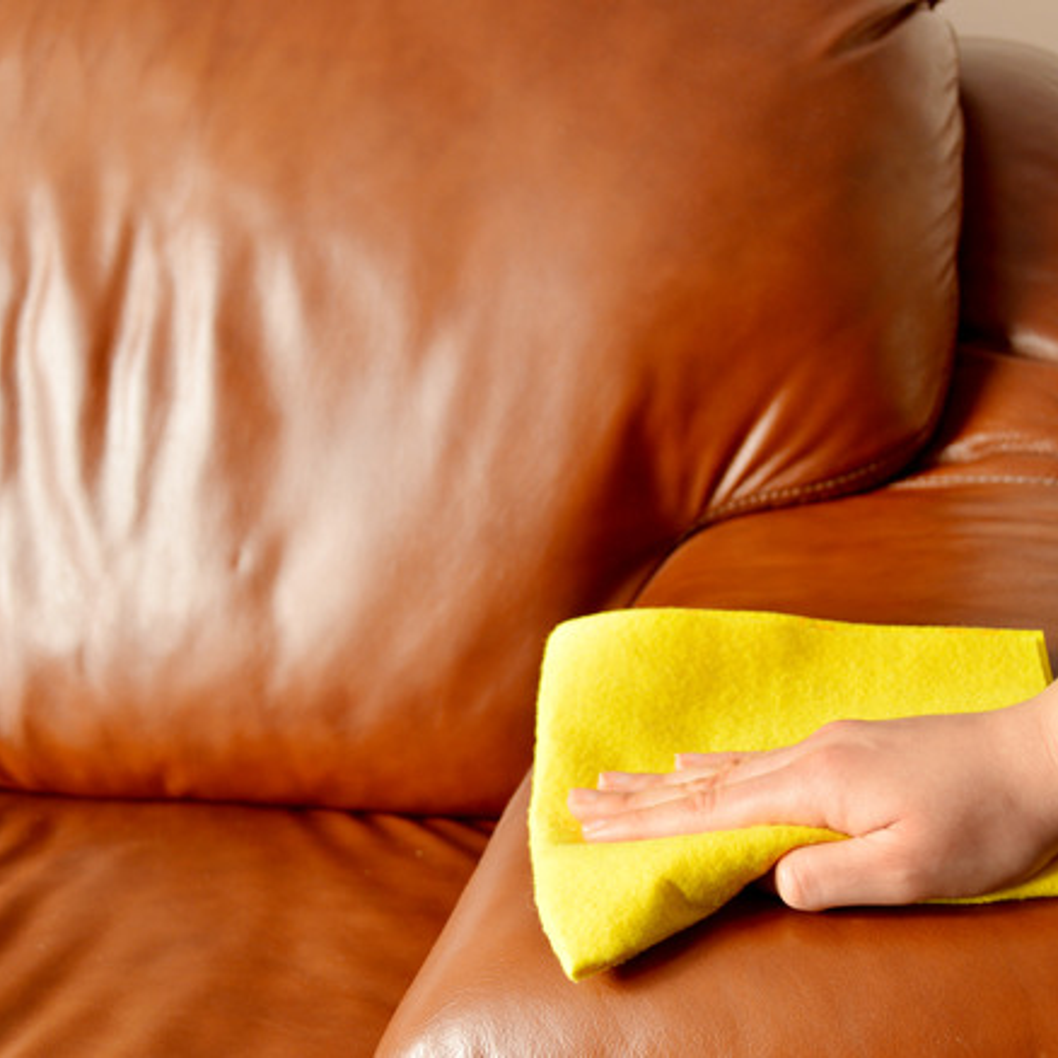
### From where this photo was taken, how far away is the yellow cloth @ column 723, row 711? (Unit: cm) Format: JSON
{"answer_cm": 76.6}

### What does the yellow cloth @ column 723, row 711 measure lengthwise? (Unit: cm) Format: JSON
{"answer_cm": 18.0}

